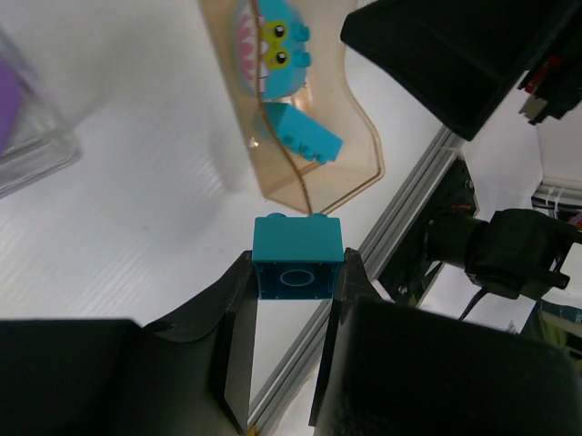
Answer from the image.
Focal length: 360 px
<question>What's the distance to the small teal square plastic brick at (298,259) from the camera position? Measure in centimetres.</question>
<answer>About 12.8 centimetres from the camera.</answer>
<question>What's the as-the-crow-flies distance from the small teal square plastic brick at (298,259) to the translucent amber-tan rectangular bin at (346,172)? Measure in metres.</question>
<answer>Somewhere around 0.179 metres.</answer>
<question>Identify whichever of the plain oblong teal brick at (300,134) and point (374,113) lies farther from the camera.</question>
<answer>It's point (374,113).</answer>
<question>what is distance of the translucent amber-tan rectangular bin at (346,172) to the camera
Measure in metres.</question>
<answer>About 0.293 metres.</answer>
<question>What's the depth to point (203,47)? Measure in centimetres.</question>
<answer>It's roughly 23.6 centimetres from the lens.</answer>
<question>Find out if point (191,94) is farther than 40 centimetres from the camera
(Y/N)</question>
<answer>N</answer>
